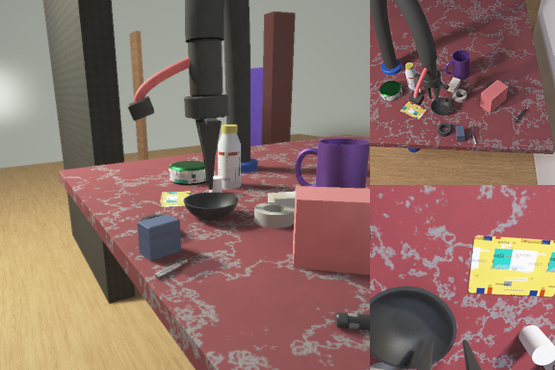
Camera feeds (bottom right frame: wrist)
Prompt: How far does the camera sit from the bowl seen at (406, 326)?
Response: Its depth is about 0.169 m.

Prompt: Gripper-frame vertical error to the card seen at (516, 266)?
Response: Shift 0.054 m up to line up.

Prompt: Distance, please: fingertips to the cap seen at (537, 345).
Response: 0.084 m from the fingertips.

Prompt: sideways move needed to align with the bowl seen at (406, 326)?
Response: Close to 0.040 m left.

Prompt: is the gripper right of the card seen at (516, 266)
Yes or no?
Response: No.

